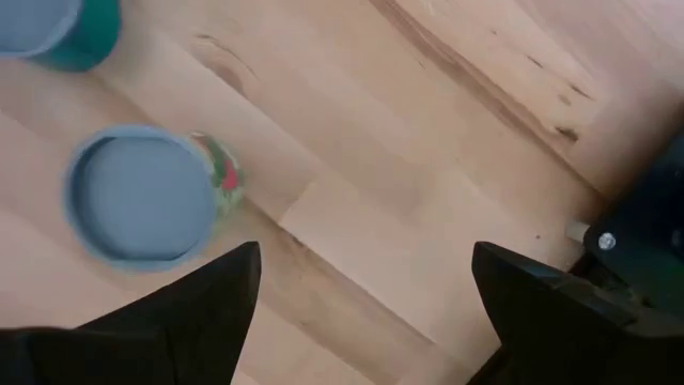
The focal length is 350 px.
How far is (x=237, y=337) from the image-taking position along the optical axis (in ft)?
0.29

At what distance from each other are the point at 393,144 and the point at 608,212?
0.13 m

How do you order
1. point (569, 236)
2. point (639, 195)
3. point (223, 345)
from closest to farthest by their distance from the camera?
point (223, 345), point (639, 195), point (569, 236)

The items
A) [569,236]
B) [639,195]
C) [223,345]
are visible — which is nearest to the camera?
[223,345]

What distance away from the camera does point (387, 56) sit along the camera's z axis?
19.7 centimetres

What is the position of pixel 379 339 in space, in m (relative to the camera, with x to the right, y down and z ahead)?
(0.026, 0.092, 0.220)

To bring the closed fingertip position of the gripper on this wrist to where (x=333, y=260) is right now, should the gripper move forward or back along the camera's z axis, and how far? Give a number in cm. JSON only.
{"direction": "forward", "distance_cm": 10.3}

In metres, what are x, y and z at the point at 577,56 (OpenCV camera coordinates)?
(0.139, -0.081, 0.201)

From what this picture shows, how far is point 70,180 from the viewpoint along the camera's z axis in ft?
0.48

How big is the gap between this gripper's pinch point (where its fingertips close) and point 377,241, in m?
0.10

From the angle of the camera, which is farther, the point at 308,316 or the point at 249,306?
the point at 308,316

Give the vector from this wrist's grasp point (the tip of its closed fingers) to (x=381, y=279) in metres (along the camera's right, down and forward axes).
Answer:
(0.015, 0.034, 0.106)

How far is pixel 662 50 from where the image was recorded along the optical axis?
0.662 feet

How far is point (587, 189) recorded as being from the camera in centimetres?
21.2

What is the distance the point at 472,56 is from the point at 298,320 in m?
0.19

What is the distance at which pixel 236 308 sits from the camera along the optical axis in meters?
0.09

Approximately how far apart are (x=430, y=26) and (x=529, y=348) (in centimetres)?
17.5

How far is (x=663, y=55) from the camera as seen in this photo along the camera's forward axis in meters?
0.20

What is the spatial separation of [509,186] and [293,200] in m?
0.13

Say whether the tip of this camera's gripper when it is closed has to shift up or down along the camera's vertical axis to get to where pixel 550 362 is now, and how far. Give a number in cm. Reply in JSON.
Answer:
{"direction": "down", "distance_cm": 1.8}

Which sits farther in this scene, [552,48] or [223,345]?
[552,48]

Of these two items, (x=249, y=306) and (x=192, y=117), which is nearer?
(x=249, y=306)

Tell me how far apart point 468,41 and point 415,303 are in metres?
0.16

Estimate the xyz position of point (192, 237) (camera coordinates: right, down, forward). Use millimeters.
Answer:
(-65, 19, 154)

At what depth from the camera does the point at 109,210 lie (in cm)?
15.3

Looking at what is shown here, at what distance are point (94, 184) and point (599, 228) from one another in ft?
0.84

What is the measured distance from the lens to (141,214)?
154 millimetres
